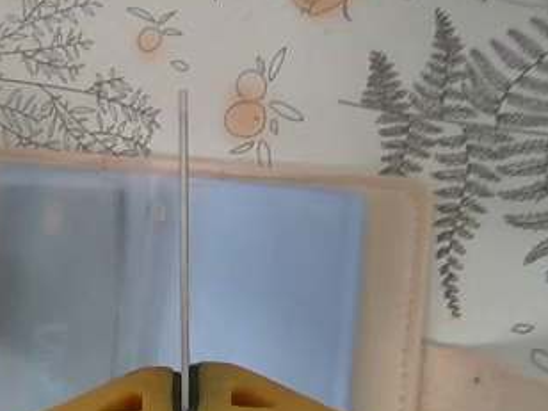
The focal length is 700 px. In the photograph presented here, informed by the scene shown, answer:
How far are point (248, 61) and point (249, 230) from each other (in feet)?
0.164

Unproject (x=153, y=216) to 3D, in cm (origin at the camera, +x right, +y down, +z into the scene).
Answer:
(-3.7, 0.3, 21.5)

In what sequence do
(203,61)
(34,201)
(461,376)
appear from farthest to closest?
(34,201) > (203,61) > (461,376)

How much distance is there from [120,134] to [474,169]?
107mm

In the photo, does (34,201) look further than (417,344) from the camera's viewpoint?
Yes

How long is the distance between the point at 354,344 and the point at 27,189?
12.1cm

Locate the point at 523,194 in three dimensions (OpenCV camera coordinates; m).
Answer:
(0.060, -0.003, 0.180)

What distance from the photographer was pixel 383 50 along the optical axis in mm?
193

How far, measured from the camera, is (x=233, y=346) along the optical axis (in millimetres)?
204

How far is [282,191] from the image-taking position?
202 mm

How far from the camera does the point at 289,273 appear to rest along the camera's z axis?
0.199m

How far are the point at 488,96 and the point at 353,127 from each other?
0.115 ft

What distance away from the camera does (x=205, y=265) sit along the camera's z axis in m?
0.208

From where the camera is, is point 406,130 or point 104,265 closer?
point 406,130

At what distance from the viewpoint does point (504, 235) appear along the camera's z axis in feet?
0.596

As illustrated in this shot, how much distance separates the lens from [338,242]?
0.195 m

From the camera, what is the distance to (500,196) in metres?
0.182

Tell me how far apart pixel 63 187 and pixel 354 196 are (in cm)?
9.8

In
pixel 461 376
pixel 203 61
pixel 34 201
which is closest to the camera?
pixel 461 376

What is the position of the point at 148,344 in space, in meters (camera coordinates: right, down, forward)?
(-0.038, 0.042, 0.214)

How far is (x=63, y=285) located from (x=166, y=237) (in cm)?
4.2

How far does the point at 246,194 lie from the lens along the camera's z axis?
205 mm

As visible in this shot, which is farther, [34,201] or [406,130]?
[34,201]
